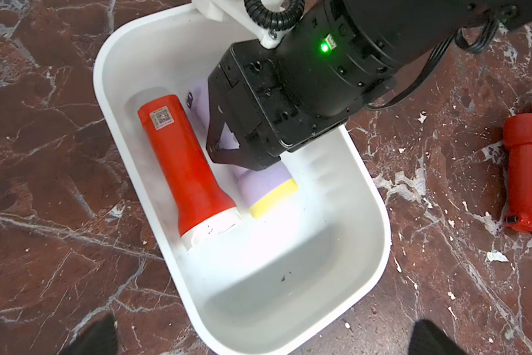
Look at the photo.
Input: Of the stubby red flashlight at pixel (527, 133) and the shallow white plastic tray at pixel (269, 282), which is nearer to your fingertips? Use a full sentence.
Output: Out of the stubby red flashlight at pixel (527, 133) and the shallow white plastic tray at pixel (269, 282), the TCP is closer to the shallow white plastic tray.
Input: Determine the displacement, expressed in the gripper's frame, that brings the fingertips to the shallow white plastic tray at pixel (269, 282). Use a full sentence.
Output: The TCP reaches the shallow white plastic tray at pixel (269, 282) after a tool-frame translation of 0.007 m to the right, 0.142 m down and 0.148 m forward.
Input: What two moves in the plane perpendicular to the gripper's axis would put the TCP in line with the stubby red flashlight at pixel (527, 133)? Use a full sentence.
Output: In the gripper's own frame, pointing the fingers straight at the stubby red flashlight at pixel (527, 133) calls for a shift of 0.297 m to the right and 0.072 m down.
